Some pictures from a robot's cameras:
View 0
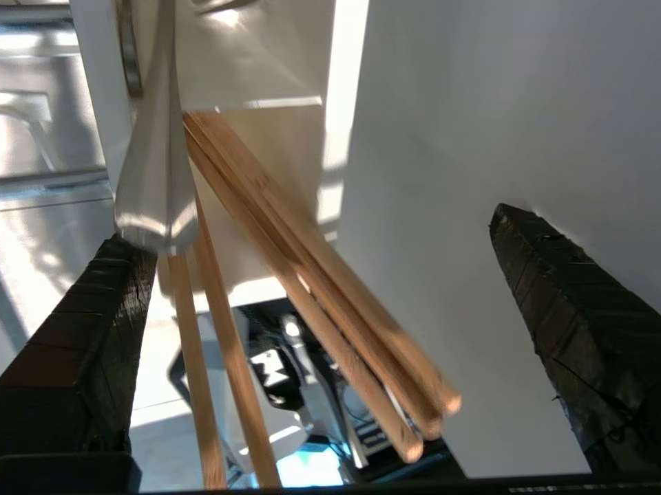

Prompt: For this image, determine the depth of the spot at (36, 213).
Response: 67.5cm

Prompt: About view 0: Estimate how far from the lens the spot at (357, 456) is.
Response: 77.2cm

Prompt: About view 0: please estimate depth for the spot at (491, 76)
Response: 14.6cm

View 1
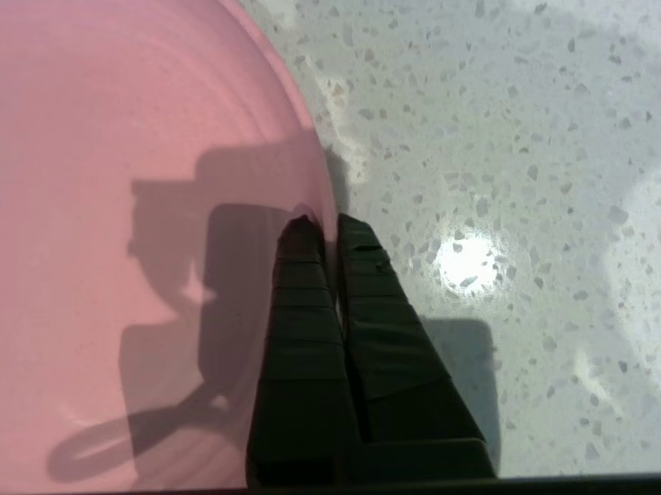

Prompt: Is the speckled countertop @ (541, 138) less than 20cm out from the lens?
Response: Yep

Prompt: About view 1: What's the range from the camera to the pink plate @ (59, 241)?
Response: 14.1cm

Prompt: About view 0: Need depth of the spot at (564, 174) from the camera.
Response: 13.2cm

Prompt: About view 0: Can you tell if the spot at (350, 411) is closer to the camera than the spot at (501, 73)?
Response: Nope

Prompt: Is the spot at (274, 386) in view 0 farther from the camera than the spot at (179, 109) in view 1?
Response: Yep

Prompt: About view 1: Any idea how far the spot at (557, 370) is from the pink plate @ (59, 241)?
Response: 16.3cm

